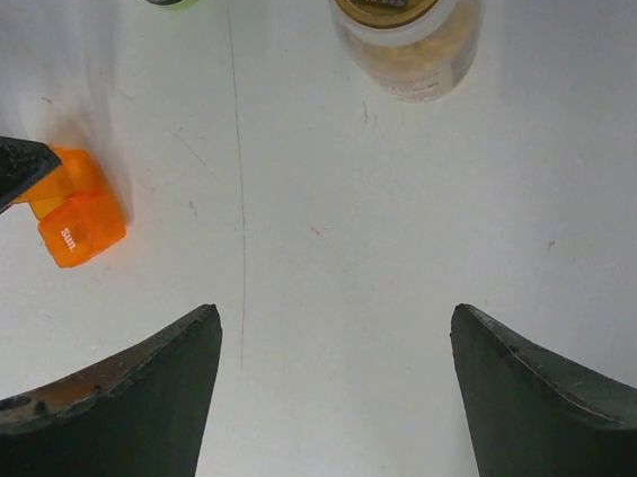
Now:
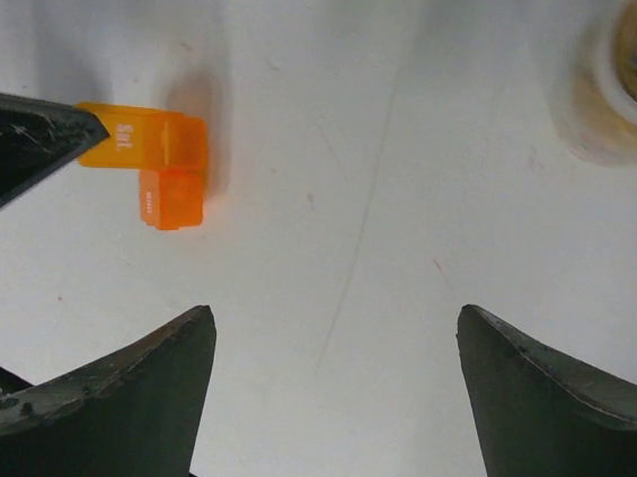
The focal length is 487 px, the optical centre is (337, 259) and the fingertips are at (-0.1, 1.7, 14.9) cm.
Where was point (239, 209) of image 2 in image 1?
[133, 232]
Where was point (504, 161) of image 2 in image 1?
[343, 123]
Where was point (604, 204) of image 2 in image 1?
[437, 135]
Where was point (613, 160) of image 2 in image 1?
[431, 92]
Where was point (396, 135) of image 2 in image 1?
[247, 127]
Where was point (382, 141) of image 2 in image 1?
[237, 135]
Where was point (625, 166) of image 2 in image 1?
[445, 94]
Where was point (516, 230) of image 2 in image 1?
[373, 180]
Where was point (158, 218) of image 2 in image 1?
[68, 253]
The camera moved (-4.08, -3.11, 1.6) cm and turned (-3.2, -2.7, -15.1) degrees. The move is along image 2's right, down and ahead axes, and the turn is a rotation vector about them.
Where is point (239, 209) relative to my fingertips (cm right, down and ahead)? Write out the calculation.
Same point in image 1: (133, 232)
Lens distortion: small
Corrected for the turn = (133, 232) rotated by (3.2, 2.7, 15.1) degrees = (175, 157)
Shift in x = 175 - 239 = -64 px
Pixels from centre = 175 - 337 = -162 px
Depth = (focal length · move right - pixels from centre · move ahead) / shift = (487 · (-4.08) - (-162) · 1.6) / (-64) = (-1986.96 - (-259.2)) / (-64) = -1727.76 / (-64) = 27.0 cm
Right of the camera = (x - centre x) · depth / focal length = (239 - 337) · 27.0 / 487 = -5.4 cm
Down from the camera = (y - centre y) · depth / focal length = (209 - 259) · 27.0 / 487 = -2.8 cm
Offset = (right, down, depth) - fingertips = (-5.4, -2.8, 27.0) - (-0.1, 1.7, 14.9) = (-5.3, -4.5, 12.1) cm
Is that point where the fingertips would close? no
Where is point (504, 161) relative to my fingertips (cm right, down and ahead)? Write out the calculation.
Same point in image 1: (343, 123)
Lens distortion: small
Corrected for the turn = (343, 123) rotated by (3.2, 2.7, 15.1) degrees = (406, 102)
Shift in x = 406 - 504 = -98 px
Pixels from centre = 406 - 337 = 69 px
Depth = (focal length · move right - pixels from centre · move ahead) / shift = (487 · (-4.08) - 69 · 1.6) / (-98) = (-1986.96 - 110.4) / (-98) = -2097.36 / (-98) = 21.4 cm
Right of the camera = (x - centre x) · depth / focal length = (504 - 337) · 21.4 / 487 = 7.3 cm
Down from the camera = (y - centre y) · depth / focal length = (161 - 259) · 21.4 / 487 = -4.3 cm
Offset = (right, down, depth) - fingertips = (7.3, -4.3, 21.4) - (-0.1, 1.7, 14.9) = (7.4, -6.0, 6.5) cm
Is that point where the fingertips would close? no
